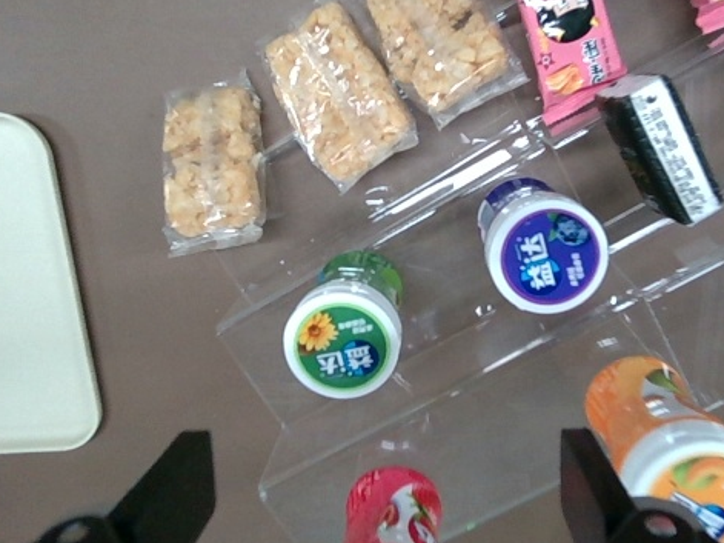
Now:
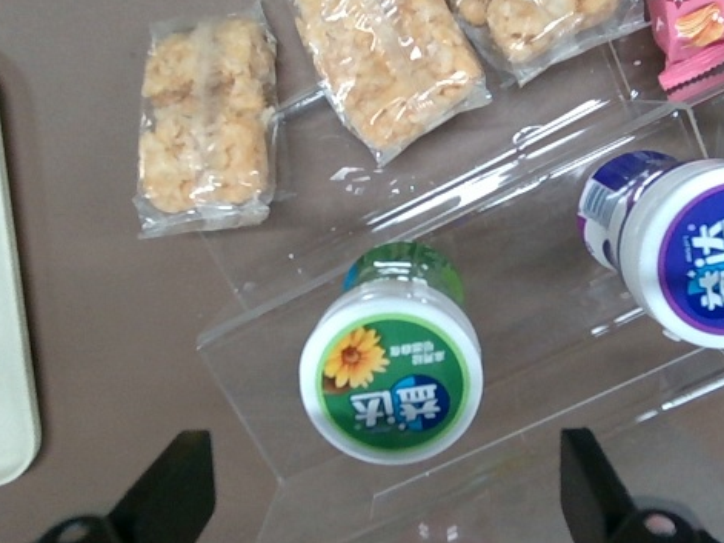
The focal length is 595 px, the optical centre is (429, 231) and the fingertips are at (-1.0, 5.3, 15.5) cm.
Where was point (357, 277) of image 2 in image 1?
[324, 278]
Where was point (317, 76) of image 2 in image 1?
[292, 127]
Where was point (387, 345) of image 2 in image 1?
[336, 323]
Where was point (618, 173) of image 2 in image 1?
[499, 196]
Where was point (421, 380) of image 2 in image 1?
[359, 343]
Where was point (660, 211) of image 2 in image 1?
[500, 229]
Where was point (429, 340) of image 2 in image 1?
[362, 318]
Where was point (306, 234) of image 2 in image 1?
[292, 245]
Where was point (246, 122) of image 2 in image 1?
[241, 167]
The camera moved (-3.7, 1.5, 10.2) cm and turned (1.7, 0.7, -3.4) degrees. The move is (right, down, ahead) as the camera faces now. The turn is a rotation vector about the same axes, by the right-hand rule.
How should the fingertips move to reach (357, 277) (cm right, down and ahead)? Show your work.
In image 1: (324, 278)
Lens distortion: small
Without the rotation = (324, 278) rotated by (-1.7, -0.7, 3.4) degrees = (313, 289)
Shift in x = 313 - 357 = -44 px
Pixels from centre = 313 - 429 = -116 px
Depth = (focal length * move right - pixels from centre * move ahead) / shift = (595 * (-3.7) - (-116) * 10.2) / (-44) = (-2201.5 - (-1183.2)) / (-44) = -1018.3 / (-44) = 23.1 cm
Right of the camera = (x - centre x) * depth / focal length = (357 - 429) * 23.1 / 595 = -2.8 cm
Down from the camera = (y - centre y) * depth / focal length = (277 - 231) * 23.1 / 595 = 1.8 cm
From the fingertips = (right, down, depth) - fingertips = (-2.8, 1.8, 23.1) - (-1.0, 5.3, 15.5) = (-1.8, -3.5, 7.6) cm
Between the fingers? no
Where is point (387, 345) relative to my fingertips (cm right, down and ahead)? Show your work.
In image 1: (336, 323)
Lens distortion: small
Without the rotation = (336, 323) rotated by (-1.7, -0.7, 3.4) degrees = (322, 335)
Shift in x = 322 - 387 = -65 px
Pixels from centre = 322 - 429 = -107 px
Depth = (focal length * move right - pixels from centre * move ahead) / shift = (595 * (-3.7) - (-107) * 10.2) / (-65) = (-2201.5 - (-1091.4)) / (-65) = -1110.1 / (-65) = 17.1 cm
Right of the camera = (x - centre x) * depth / focal length = (387 - 429) * 17.1 / 595 = -1.2 cm
Down from the camera = (y - centre y) * depth / focal length = (345 - 231) * 17.1 / 595 = 3.3 cm
From the fingertips = (right, down, depth) - fingertips = (-1.2, 3.3, 17.1) - (-1.0, 5.3, 15.5) = (-0.2, -2.0, 1.6) cm
Between the fingers? no
